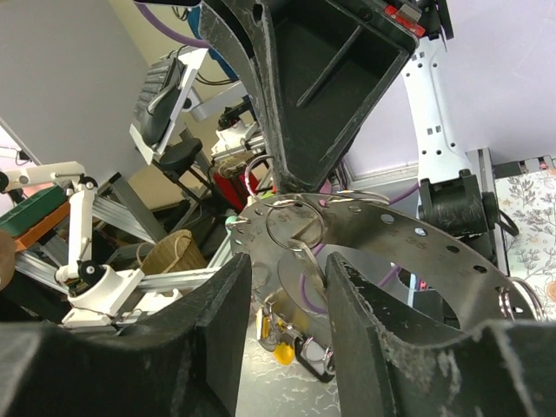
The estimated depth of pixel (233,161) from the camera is 150.4 centimeters.
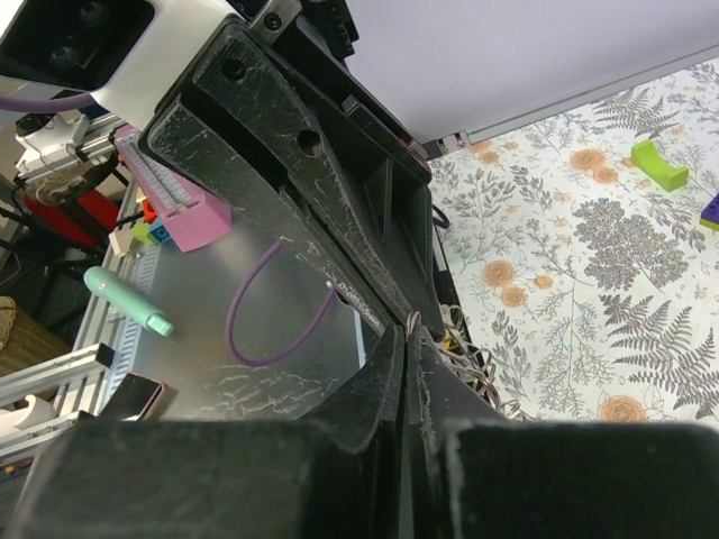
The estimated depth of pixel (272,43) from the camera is 17.6 centimeters.
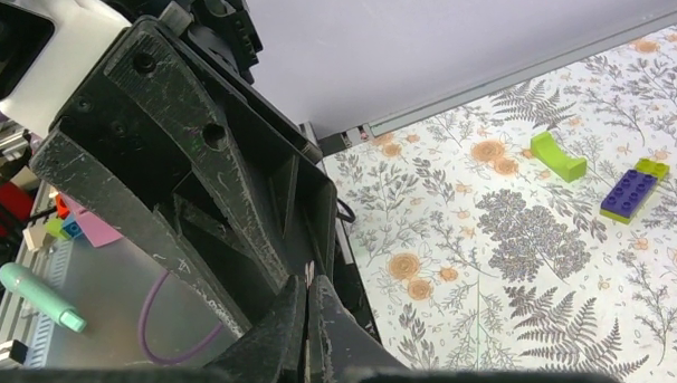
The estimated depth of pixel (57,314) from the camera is 67.4 centimeters.
